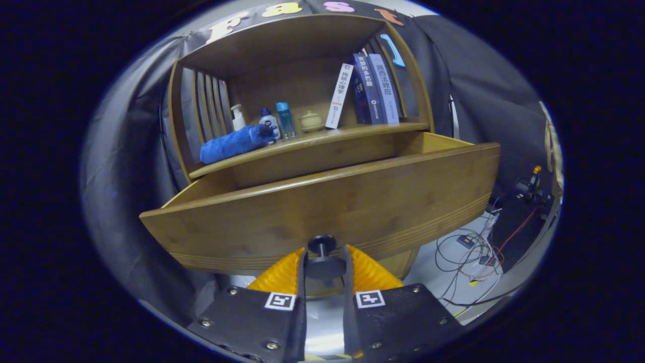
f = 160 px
Query: Depth reading at the blue bottle @ x=284, y=120?
Result: approximately 0.483 m
Query: In terms of depth, which comes first from the camera: the rolled blue towel @ x=234, y=143 or the spot at x=423, y=260?
Result: the rolled blue towel @ x=234, y=143
Query: what's the real distance the rolled blue towel @ x=234, y=143 to the white pump bottle @ x=238, y=117
Result: approximately 0.248 m
Query: Tell me the distance from the viewpoint to the spot at x=210, y=200.
Result: approximately 0.129 m
Query: distance the small cream lidded pot @ x=311, y=121 and the spot at x=210, y=200
Result: approximately 0.432 m
Query: Please report the distance between the lens and the white pump bottle @ x=238, y=117.
Result: approximately 0.455 m
